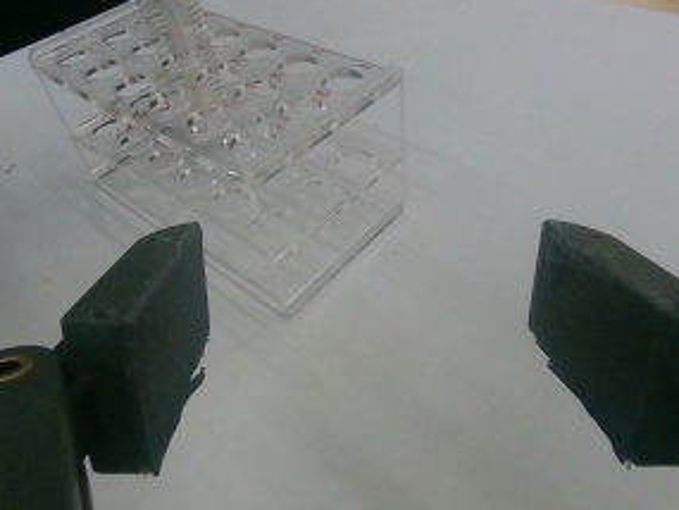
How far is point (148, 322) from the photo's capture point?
74 mm

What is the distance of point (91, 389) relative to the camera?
7.0cm

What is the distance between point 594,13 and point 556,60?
7.5 centimetres

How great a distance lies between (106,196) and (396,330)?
175mm

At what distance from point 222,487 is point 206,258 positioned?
105 millimetres

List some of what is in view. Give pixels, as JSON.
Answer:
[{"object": "clear rack", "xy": [234, 129]}]

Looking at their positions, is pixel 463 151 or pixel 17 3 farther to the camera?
pixel 17 3

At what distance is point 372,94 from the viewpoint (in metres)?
0.19

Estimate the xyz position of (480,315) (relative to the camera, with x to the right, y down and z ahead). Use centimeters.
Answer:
(5.5, 2.4, 20.5)

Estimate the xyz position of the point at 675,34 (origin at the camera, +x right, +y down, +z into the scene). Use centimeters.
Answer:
(21.7, -14.2, 33.7)

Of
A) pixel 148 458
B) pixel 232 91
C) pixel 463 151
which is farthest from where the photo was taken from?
pixel 463 151

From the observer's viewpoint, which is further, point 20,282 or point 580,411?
point 20,282

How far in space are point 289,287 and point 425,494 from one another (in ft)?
0.32

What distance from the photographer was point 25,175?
0.970 ft

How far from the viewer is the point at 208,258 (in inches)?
9.36

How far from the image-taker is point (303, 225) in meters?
0.21

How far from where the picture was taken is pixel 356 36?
0.37 m

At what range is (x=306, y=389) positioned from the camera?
0.19m
